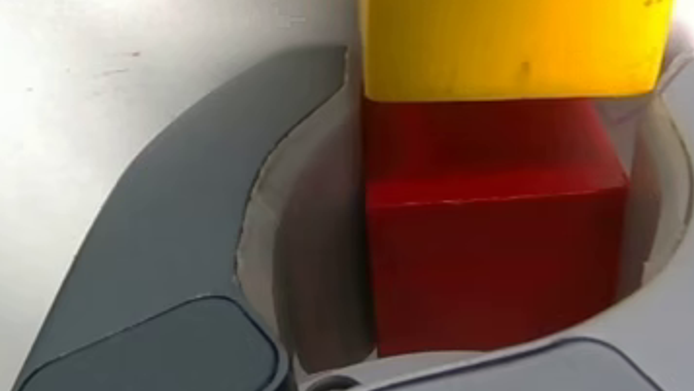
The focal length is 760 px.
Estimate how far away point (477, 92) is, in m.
0.098
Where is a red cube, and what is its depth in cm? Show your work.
Location: (492, 197)
Endpoints: (368, 227), (623, 220)
Size in the image = √((623 − 368)² + (227 − 220)²) = 255 px
Actual size ≈ 3.6 cm
Distance from the camera = focal length × actual size / size in the image = 760 × 3.6 / 255 = 10.7 cm
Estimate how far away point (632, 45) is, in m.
0.094
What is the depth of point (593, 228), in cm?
10.7
